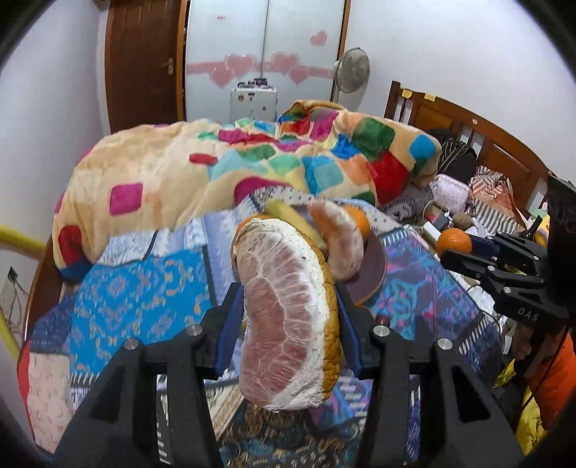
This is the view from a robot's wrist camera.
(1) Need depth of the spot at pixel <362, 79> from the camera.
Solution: 56.6in
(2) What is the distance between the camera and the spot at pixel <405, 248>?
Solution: 12.2in
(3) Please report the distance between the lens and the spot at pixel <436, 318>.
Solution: 8.4in
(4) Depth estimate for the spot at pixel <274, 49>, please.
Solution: 57.1in
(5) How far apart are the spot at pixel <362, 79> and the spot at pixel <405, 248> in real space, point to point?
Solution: 69.3in
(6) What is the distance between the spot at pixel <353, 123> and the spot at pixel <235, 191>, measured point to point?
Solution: 21.2in
